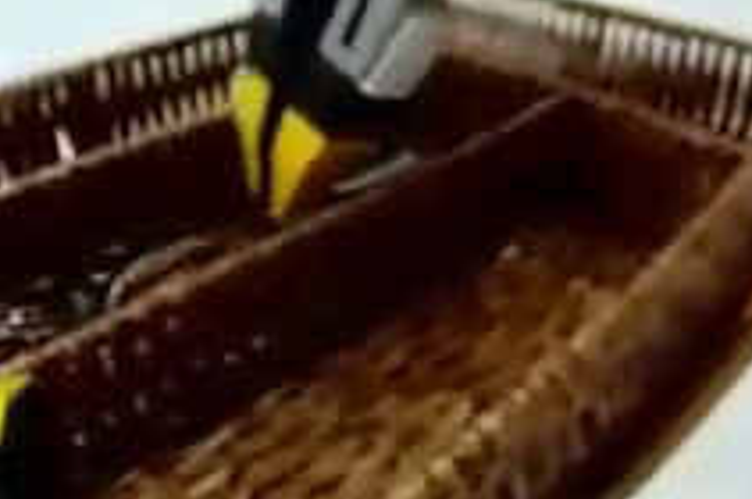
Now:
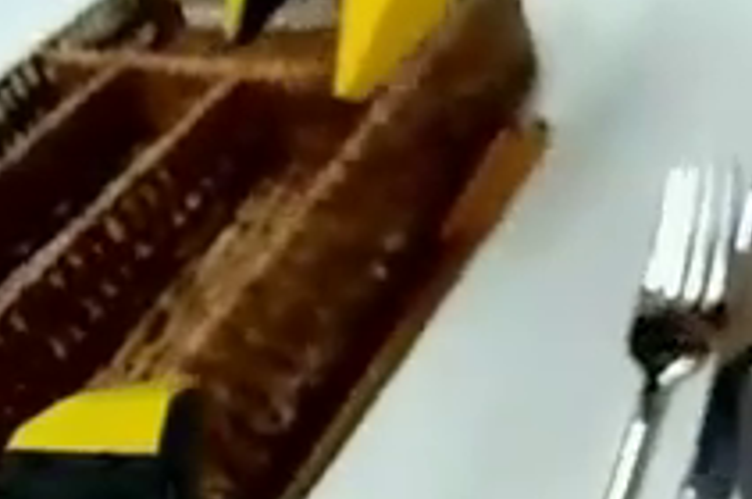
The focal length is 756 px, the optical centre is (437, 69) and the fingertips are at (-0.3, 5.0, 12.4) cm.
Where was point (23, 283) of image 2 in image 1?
[237, 258]
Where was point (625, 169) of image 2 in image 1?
out of view
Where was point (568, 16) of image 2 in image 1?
out of view
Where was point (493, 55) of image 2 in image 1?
out of view
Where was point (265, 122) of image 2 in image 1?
[569, 150]
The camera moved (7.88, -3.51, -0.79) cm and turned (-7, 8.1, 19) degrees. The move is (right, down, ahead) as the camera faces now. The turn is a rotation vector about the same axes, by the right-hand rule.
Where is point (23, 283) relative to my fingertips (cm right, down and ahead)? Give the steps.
In image 1: (237, 258)
Lens distortion: too large to triangulate
Depth ≈ 20.2 cm
Right of the camera ≈ -12.9 cm
Down from the camera ≈ 6.6 cm
From the fingertips = (right, down, depth) − fingertips = (-12.9, 6.6, 20.2) − (-0.3, 5.0, 12.4) = (-12.6, 1.6, 7.8) cm
Is that point where the fingertips would close? no
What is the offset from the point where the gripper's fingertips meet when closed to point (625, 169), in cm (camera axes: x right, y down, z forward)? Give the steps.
In image 1: out of view, so can't triangulate
Depth ≈ 25.3 cm
Right of the camera ≈ 6.5 cm
Down from the camera ≈ 3.5 cm
From the fingertips = (right, down, depth) − fingertips = (6.5, 3.5, 25.3) − (-0.3, 5.0, 12.4) = (6.8, -1.5, 12.9) cm
Is that point where the fingertips would close? no
